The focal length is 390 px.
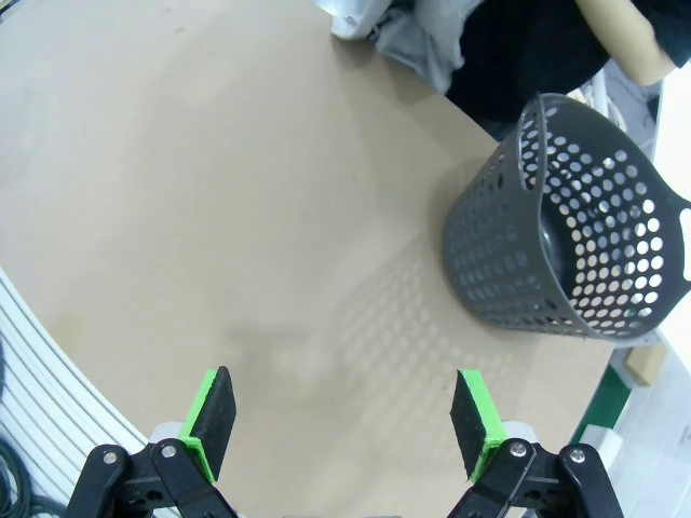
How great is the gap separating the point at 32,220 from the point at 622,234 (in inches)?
27.48

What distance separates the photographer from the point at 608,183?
1.186ft

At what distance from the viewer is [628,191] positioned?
1.130 ft

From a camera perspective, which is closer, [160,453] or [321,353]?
[160,453]

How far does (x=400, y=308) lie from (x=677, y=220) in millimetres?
331

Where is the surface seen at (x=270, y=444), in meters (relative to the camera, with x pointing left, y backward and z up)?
(0.079, -0.381, -0.184)

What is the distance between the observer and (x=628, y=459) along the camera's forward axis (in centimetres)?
114.1

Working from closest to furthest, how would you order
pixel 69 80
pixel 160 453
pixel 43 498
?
1. pixel 160 453
2. pixel 43 498
3. pixel 69 80

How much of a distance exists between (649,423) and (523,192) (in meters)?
1.60

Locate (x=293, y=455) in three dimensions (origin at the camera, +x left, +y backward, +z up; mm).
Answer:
(56, -383, -198)

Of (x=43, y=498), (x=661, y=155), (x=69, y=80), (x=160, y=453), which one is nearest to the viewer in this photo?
(x=160, y=453)

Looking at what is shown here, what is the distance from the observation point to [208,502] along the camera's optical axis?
0.237ft

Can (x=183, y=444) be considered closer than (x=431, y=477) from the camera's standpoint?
Yes

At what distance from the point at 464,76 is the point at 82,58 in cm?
57.3

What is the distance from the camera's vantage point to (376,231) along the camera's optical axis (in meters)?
0.45

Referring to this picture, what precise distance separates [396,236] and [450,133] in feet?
0.59

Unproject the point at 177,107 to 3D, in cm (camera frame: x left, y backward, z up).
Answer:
(21.3, -43.7, 20.6)

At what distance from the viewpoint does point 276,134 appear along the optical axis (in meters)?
0.45

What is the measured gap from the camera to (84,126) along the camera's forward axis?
0.41 meters

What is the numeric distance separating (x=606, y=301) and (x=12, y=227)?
0.73m

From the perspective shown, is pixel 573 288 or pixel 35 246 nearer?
pixel 35 246

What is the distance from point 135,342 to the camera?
0.37 metres

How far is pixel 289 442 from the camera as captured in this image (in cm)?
38.6
